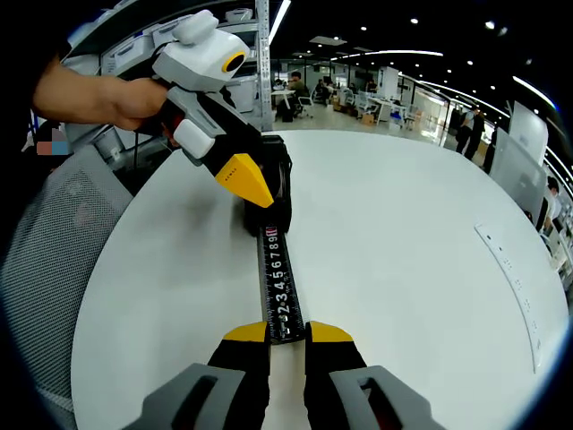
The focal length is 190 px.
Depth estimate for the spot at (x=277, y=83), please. 129.8 inches.
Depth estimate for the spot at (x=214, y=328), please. 4.7 inches.
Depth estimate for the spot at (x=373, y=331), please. 4.6 inches.
